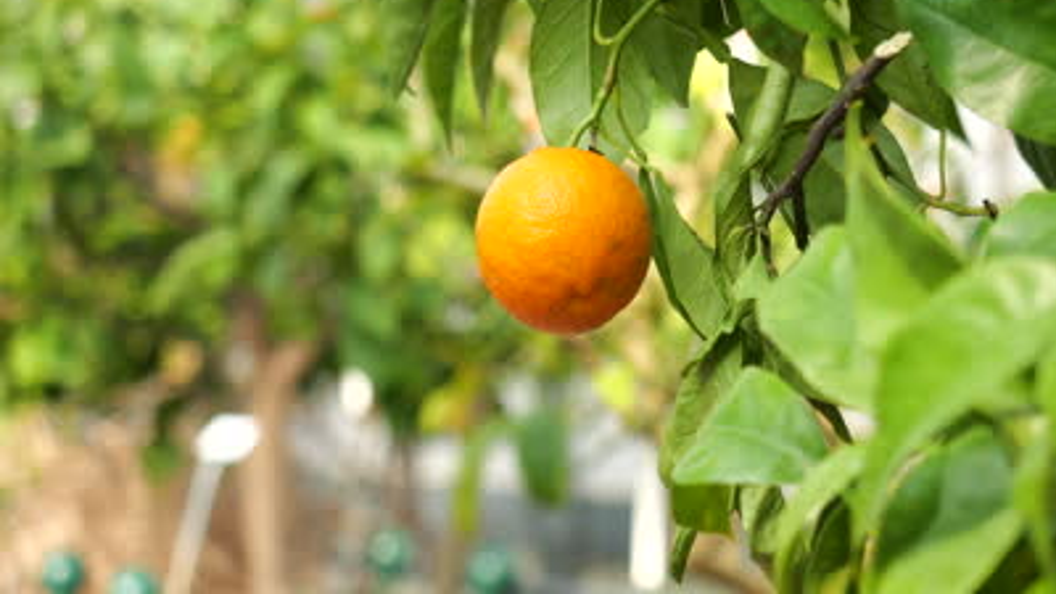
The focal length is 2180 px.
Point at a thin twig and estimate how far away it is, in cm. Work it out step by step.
Pixel: (835, 120)
Opposite edges: (764, 223), (901, 33)
Span in the image = √((901 - 764)² + (223 - 33)²) = 234 px
Real span ≈ 8.5 cm
Distance from the camera = focal length · real span / span in the image = 2180 · 8.5 / 234 = 79.2 cm
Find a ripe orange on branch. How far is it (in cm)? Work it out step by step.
Pixel: (563, 238)
Opposite edges: (553, 149), (574, 333)
Span in the image = √((574 - 553)² + (333 - 149)²) = 185 px
Real span ≈ 7.5 cm
Distance from the camera = focal length · real span / span in the image = 2180 · 7.5 / 185 = 88.4 cm
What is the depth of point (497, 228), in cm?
90.0
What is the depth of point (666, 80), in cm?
94.8
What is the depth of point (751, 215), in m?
0.846
